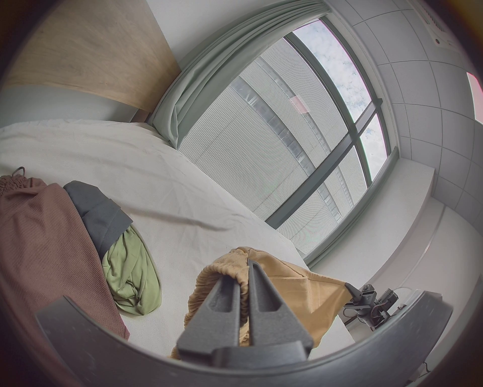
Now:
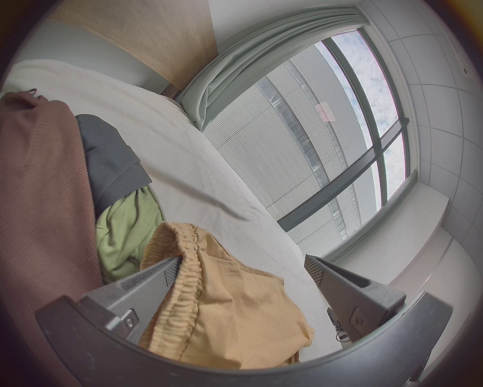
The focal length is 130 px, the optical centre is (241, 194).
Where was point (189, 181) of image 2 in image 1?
[166, 207]
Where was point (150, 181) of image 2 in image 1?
[131, 221]
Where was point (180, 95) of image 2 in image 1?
[151, 116]
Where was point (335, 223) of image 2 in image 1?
[328, 208]
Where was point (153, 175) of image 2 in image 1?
[133, 213]
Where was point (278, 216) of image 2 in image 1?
[268, 213]
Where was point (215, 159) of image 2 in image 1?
[195, 173]
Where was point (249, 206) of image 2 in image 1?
[234, 212]
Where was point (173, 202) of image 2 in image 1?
[154, 232]
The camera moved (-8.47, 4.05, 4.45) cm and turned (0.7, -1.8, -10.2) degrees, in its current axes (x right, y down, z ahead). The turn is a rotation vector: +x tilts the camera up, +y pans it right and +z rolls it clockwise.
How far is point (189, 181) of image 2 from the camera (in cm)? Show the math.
In image 1: (166, 207)
Lens distortion: too large to triangulate
Depth by eye ≈ 33.1 cm
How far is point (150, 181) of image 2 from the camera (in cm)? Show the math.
In image 1: (131, 221)
Lens distortion: too large to triangulate
Depth by eye ≈ 18.0 cm
